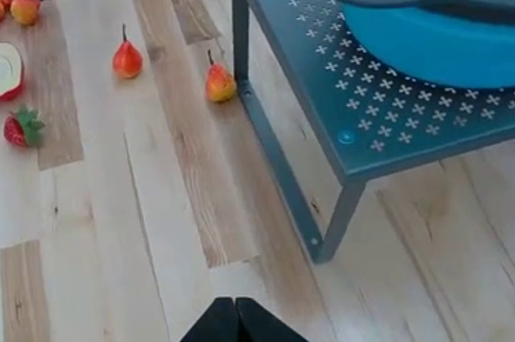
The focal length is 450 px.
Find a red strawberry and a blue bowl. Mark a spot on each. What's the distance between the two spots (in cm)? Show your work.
Red strawberry: at (24, 124), depth ~ 42.9 cm
Blue bowl: at (450, 51), depth ~ 21.6 cm
Difference across the image ~ 28.8 cm
Depth difference = 42.9 - 21.6 = 21.3 cm
Straight-line distance = sqrt(difference across the image**2 + depth difference**2) = sqrt(28.8**2 + 21.3**2) = 35.8 cm
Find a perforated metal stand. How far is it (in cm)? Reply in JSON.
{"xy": [395, 122], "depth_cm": 25.0}
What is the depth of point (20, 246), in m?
0.402
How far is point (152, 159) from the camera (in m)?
0.428
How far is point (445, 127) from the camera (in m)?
0.245
